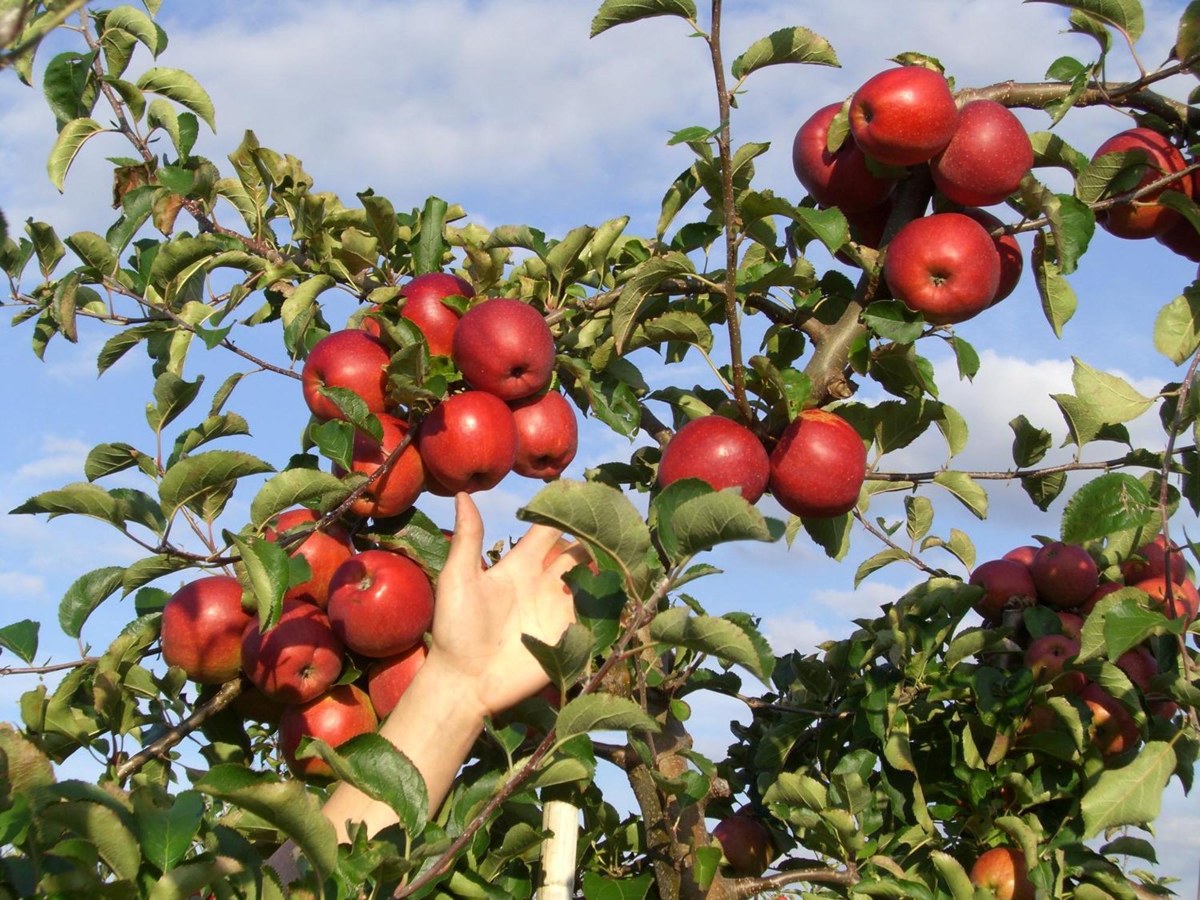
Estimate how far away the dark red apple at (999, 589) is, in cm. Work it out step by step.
Endpoints: (974, 607), (1036, 591)
Actual size ≈ 17.1 cm
Apparent size = √((1036 - 974)² + (607 - 591)²) = 64 px
Focal length ≈ 1050 px
Depth = focal length × actual size / apparent size = 1050 × 17.1 / 64 = 280.5 cm
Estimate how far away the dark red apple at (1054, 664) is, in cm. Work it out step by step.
Endpoints: (1032, 641), (1081, 691)
Actual size ≈ 16.6 cm
Apparent size = √((1081 - 1032)² + (691 - 641)²) = 70 px
Depth = focal length × actual size / apparent size = 1050 × 16.6 / 70 = 249.0 cm
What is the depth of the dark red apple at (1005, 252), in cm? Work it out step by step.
Endpoints: (975, 208), (1003, 301)
Actual size ≈ 20.3 cm
Apparent size = √((1003 - 975)² + (301 - 208)²) = 97 px
Depth = focal length × actual size / apparent size = 1050 × 20.3 / 97 = 219.7 cm
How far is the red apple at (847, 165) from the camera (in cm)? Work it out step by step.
Endpoints: (809, 117), (869, 211)
Actual size ≈ 23.5 cm
Apparent size = √((869 - 809)² + (211 - 117)²) = 112 px
Depth = focal length × actual size / apparent size = 1050 × 23.5 / 112 = 220.3 cm
